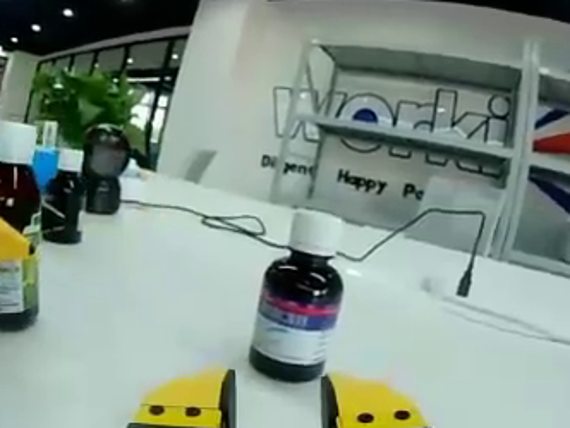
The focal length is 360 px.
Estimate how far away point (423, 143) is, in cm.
232.6
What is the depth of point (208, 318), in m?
0.26
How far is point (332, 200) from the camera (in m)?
2.81
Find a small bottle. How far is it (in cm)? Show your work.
Pixel: (296, 320)
Endpoints: (261, 286), (341, 306)
Apparent span = sqrt((341 - 261)^2 + (306 - 286)^2) = 82 px
Physical span: about 4.6 cm
Depth = focal length * physical span / apparent span = 360 * 4.6 / 82 = 20.2 cm
